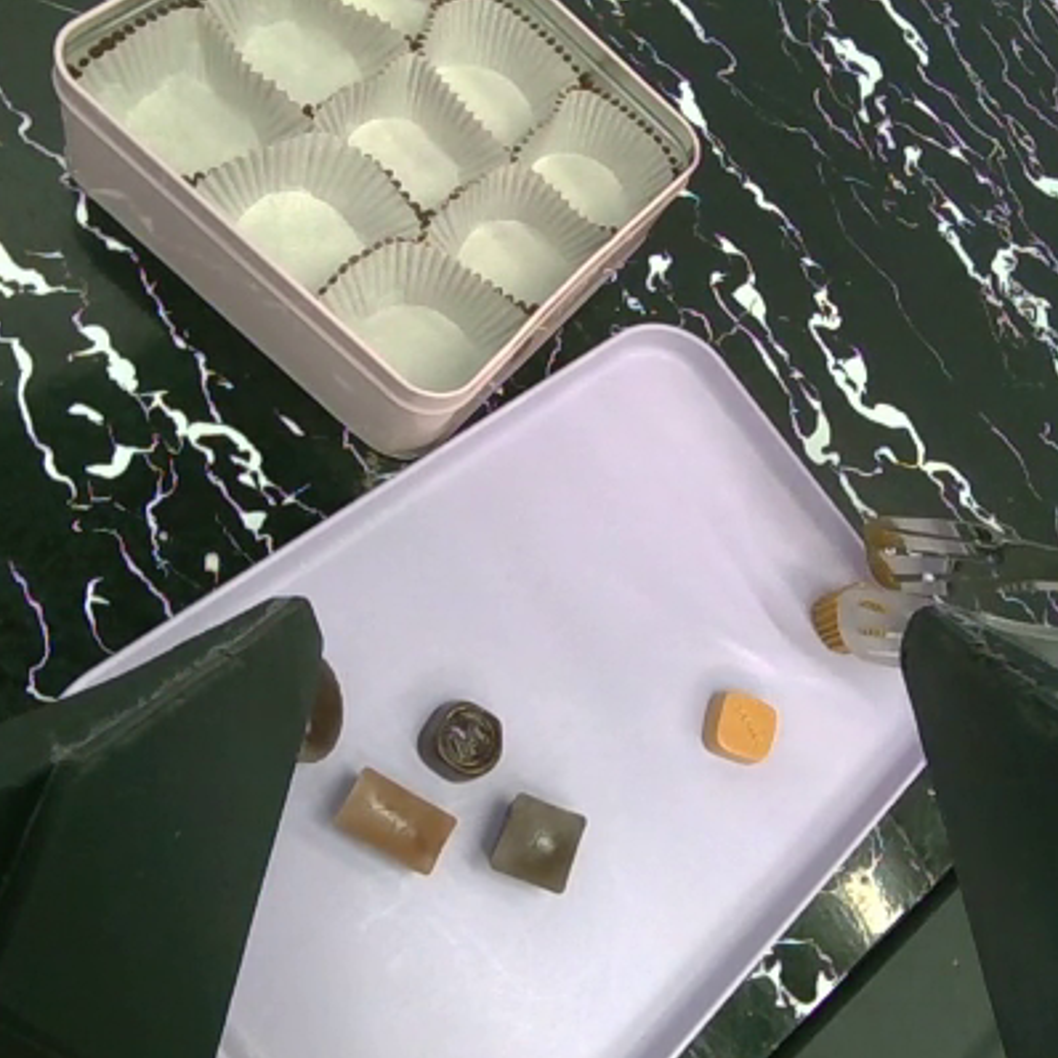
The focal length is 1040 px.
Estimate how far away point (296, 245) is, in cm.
40.1
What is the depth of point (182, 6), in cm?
38.6
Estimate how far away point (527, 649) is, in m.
0.390
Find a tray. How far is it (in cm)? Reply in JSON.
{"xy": [615, 554], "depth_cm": 41.7}
